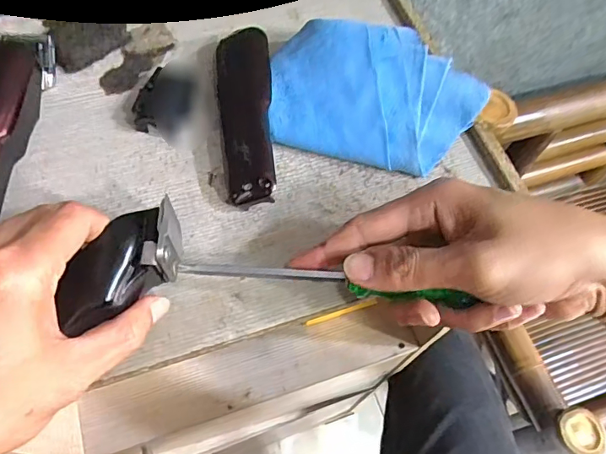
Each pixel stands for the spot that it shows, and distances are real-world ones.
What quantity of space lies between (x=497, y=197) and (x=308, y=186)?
0.441ft

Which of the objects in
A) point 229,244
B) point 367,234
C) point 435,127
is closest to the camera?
point 367,234

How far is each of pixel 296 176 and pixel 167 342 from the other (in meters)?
0.14

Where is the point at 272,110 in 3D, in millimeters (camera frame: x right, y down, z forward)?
(-21, -81, 351)

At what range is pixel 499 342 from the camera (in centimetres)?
78.2

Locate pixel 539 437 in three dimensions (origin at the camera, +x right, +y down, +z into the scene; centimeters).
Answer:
(35.0, 31.1, 74.5)

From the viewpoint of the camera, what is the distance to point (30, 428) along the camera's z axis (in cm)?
22.0

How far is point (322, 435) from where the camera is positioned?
1.10m

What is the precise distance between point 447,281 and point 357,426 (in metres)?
0.95

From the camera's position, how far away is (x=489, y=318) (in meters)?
0.26

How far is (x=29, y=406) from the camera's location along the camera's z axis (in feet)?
0.71

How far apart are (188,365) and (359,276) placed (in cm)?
34.1

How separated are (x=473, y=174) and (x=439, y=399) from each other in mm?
386

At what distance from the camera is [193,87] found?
0.37 m

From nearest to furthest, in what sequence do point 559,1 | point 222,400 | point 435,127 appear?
point 435,127
point 222,400
point 559,1

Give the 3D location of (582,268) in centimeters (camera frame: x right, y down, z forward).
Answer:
(13.1, 2.0, 23.6)

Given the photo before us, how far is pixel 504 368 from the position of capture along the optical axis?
2.633ft

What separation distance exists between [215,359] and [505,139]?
0.49 m

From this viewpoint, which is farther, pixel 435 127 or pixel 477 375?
pixel 477 375

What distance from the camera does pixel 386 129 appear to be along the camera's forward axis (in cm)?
34.0

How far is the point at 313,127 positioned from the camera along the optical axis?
0.35 meters

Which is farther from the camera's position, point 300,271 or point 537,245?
point 300,271
